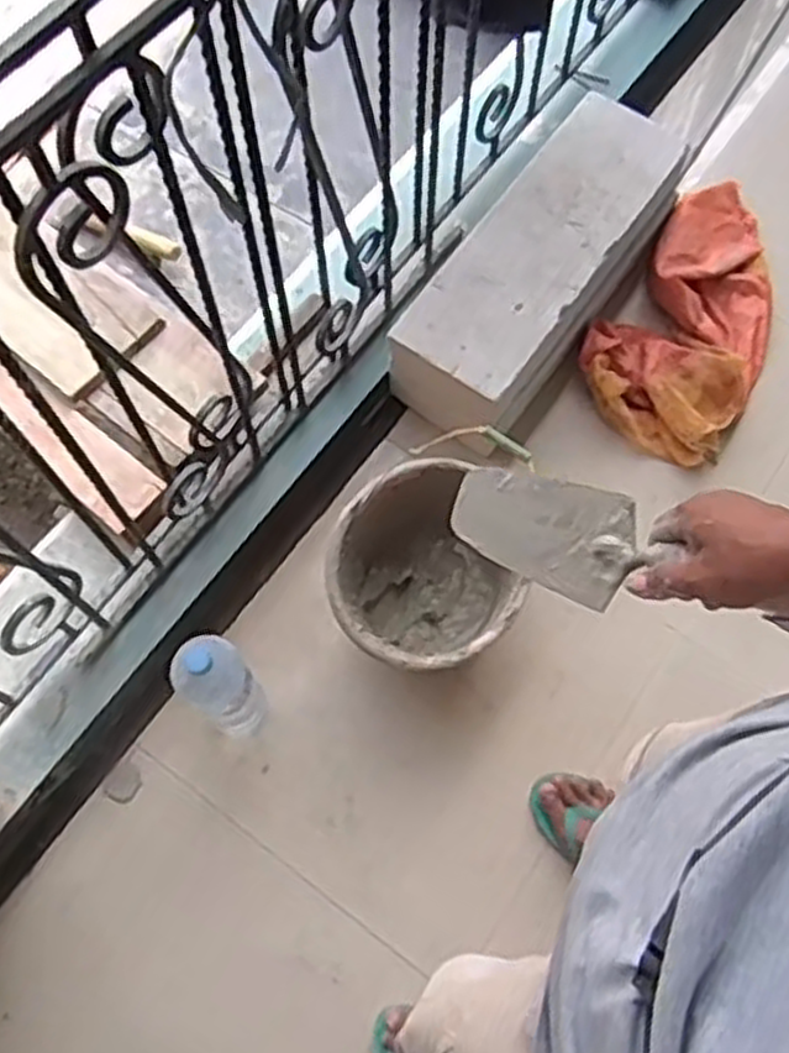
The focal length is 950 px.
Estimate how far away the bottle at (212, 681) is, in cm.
124.0
